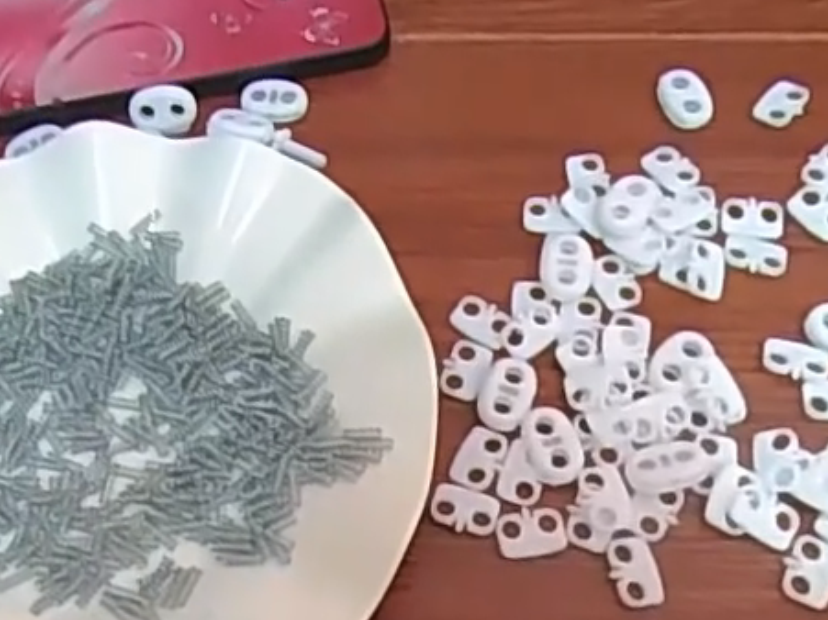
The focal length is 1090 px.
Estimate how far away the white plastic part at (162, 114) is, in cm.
37.4
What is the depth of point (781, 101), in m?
0.359
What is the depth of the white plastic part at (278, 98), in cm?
37.7
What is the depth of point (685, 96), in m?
0.362
